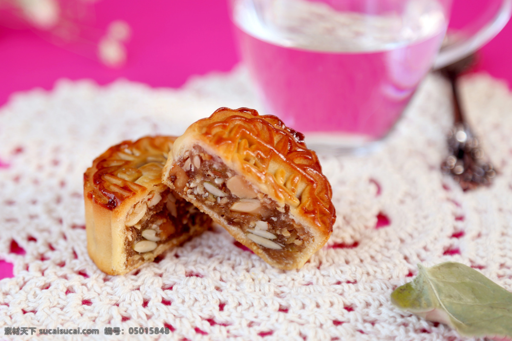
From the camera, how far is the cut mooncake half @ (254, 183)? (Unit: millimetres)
228 millimetres

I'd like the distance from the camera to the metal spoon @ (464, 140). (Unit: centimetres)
30.9 centimetres

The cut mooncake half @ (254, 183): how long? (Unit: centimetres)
5.4 centimetres

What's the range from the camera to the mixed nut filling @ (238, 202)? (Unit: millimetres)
235 millimetres

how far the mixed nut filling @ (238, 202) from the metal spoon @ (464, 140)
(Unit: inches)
4.6 inches

